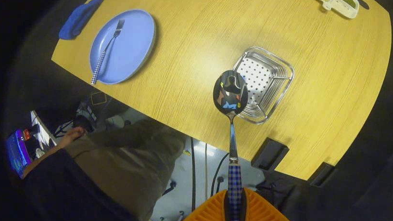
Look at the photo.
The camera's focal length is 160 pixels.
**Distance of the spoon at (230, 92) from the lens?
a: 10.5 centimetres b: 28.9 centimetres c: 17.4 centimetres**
c

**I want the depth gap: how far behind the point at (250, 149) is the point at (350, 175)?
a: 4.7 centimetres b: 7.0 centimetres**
b

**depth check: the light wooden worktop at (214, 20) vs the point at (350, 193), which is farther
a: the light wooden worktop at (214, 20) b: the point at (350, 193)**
b

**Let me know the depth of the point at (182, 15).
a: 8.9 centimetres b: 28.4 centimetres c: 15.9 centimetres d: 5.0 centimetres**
b

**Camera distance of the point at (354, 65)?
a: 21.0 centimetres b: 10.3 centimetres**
a

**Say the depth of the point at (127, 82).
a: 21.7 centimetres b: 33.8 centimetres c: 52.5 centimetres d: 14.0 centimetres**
b

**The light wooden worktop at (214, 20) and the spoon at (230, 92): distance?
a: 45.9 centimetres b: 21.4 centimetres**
b

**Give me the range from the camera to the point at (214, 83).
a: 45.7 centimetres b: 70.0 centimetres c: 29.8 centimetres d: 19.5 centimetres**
c

